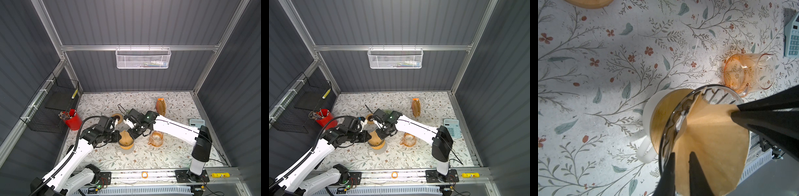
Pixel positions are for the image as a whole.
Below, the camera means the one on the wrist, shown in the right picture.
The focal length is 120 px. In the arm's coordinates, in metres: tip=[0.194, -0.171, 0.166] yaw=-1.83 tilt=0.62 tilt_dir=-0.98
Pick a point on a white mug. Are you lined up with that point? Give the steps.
White mug: at (646, 118)
Going straight down, the gripper lands at: (662, 136)
Offset right in the picture ≈ -0.004 m
Offset up in the picture ≈ 0.004 m
Picture right, in the arm's axes = (cos(yaw), sin(yaw)) = (cos(-1.83), sin(-1.83)) = (-0.256, -0.967)
Picture up, in the arm's axes = (-sin(yaw), cos(yaw)) = (0.967, -0.256)
Move = offset right * picture right + offset up * picture up = -0.004 * (-0.256, -0.967) + 0.004 * (0.967, -0.256) = (0.005, 0.003) m
Goal = tip + move = (0.194, -0.171) + (0.005, 0.003) = (0.199, -0.168) m
Length of the move = sqrt(0.005^2 + 0.003^2) = 0.006 m
Lined up (within 0.02 m)? 0.006 < 0.02, so yes
